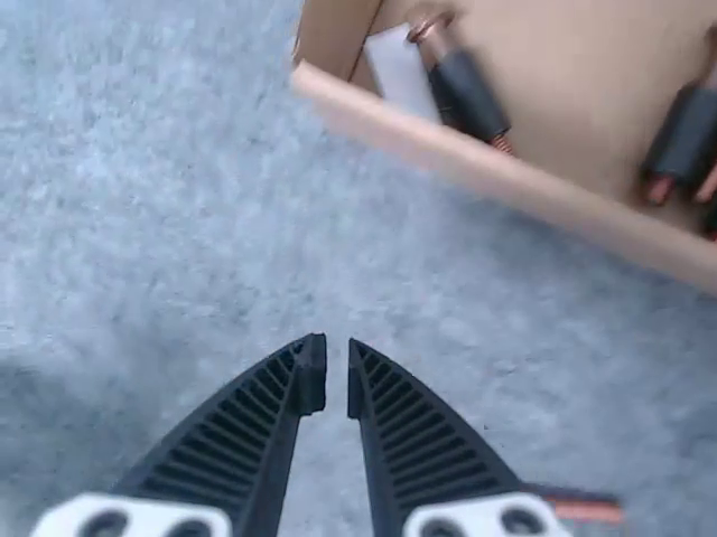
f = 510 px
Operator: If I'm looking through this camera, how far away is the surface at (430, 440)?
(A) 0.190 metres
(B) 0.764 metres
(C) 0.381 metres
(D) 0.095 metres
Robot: (D)
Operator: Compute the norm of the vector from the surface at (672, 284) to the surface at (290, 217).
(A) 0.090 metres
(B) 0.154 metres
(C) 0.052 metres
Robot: (B)
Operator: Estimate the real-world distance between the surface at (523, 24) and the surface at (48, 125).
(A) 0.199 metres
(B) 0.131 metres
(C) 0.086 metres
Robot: (A)
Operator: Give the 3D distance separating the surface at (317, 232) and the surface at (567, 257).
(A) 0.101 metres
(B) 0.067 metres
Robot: (A)
